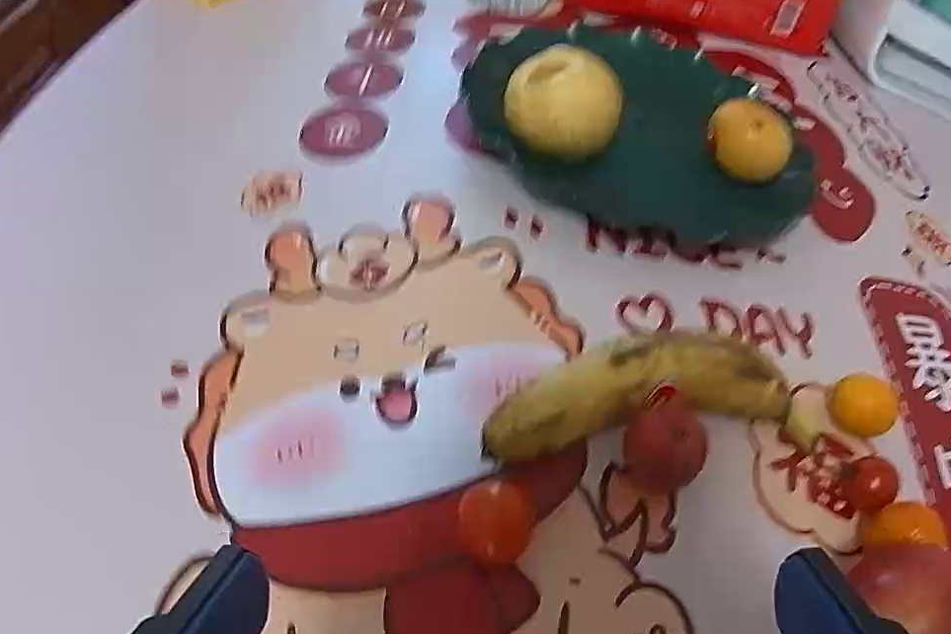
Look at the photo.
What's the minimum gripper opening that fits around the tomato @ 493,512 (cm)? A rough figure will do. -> The tomato @ 493,512: about 3 cm.
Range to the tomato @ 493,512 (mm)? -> 209 mm or so.
